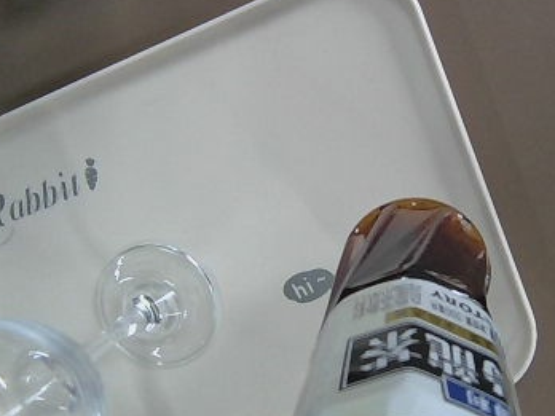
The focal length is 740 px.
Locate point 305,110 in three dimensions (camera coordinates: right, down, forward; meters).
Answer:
(0.014, -0.049, 0.369)

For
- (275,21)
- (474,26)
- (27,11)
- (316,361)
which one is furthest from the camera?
(27,11)

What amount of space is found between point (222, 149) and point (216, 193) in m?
0.024

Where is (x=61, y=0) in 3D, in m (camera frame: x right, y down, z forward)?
(-0.112, -0.108, 0.396)

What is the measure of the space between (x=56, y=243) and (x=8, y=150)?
5.7 cm

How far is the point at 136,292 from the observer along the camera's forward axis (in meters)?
0.413

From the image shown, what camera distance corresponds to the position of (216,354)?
0.408 m

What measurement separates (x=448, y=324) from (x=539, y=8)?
205mm

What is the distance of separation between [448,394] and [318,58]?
23.4cm

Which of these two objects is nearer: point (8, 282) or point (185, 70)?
point (185, 70)

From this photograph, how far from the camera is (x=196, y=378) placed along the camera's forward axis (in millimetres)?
413

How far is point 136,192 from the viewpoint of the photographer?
0.403 meters

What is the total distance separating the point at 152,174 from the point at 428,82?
0.502 feet

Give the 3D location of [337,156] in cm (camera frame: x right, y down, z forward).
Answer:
(3.0, -2.6, 36.9)

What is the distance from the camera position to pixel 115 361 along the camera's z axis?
0.425 meters

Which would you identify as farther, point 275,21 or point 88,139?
point 88,139

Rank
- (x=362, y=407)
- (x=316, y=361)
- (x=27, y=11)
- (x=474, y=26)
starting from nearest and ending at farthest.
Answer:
(x=362, y=407) < (x=316, y=361) < (x=474, y=26) < (x=27, y=11)

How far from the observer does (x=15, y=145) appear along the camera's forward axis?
41.8 centimetres

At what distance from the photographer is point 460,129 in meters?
0.347

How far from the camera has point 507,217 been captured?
35.2 cm

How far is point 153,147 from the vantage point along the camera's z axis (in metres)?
0.396

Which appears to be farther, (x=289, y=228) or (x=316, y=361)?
(x=289, y=228)

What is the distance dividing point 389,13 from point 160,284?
0.188 m
